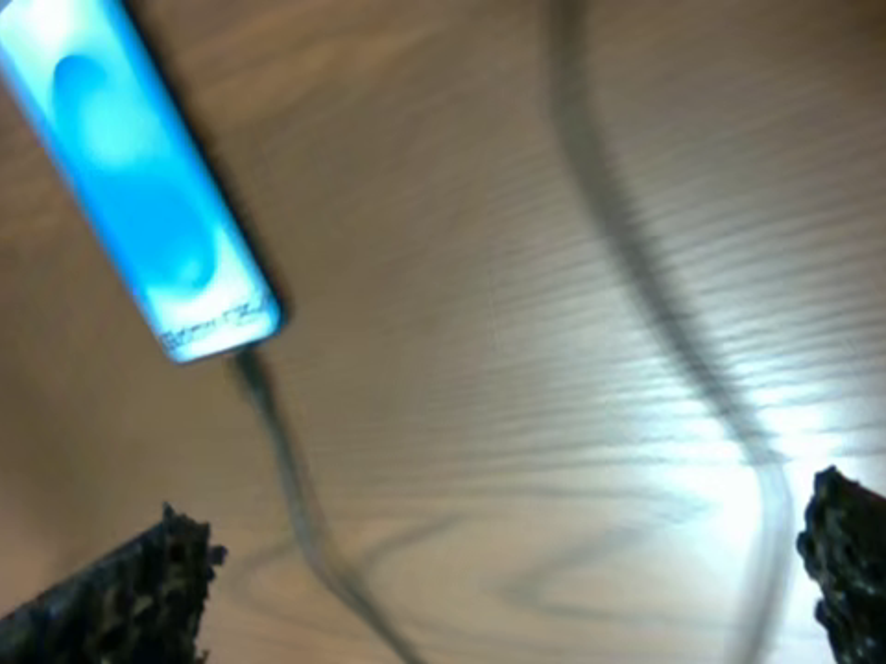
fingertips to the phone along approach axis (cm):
17.1
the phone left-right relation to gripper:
left
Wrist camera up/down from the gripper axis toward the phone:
up
